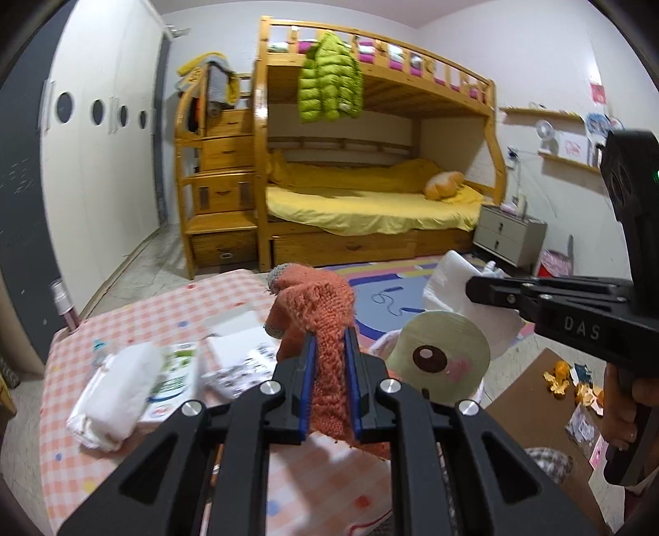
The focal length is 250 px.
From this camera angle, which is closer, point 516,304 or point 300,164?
point 516,304

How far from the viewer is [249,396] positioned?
69 mm

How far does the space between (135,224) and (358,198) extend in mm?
1733

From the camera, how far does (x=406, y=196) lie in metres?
2.089

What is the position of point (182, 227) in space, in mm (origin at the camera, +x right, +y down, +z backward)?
(-788, -275, -1186)

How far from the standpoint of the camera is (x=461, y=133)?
2.006 meters

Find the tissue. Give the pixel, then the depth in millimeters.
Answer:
(449, 276), 173 millimeters

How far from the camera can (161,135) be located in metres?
1.849

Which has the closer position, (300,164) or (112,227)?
(112,227)

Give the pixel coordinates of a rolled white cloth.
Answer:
(120, 392)

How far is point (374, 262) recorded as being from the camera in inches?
62.09

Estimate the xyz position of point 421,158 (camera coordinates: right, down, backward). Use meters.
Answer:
(1.138, -1.470, -2.698)

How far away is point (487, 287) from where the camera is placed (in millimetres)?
144

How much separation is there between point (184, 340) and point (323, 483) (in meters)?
0.257

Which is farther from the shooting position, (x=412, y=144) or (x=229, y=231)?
(x=412, y=144)

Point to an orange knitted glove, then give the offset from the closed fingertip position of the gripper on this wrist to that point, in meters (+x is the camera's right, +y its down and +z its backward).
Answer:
(313, 305), offset (-0.007, -0.022, 0.007)

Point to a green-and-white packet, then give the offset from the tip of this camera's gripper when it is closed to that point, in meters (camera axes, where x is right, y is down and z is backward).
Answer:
(177, 371), offset (-0.154, 0.060, -0.083)

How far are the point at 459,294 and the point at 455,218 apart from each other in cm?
170.3

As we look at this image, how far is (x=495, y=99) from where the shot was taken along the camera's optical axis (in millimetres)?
1456

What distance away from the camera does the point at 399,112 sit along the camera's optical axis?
2416 millimetres

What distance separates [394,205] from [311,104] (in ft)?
2.751

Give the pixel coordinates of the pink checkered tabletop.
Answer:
(148, 322)
